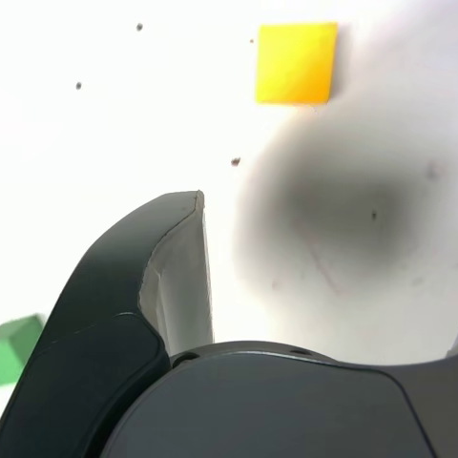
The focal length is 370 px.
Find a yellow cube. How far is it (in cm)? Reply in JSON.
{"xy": [297, 63], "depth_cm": 19.5}
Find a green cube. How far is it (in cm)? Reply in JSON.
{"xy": [6, 349], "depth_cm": 29.5}
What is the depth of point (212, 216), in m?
0.271
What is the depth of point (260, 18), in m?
0.227
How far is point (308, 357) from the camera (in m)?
0.062
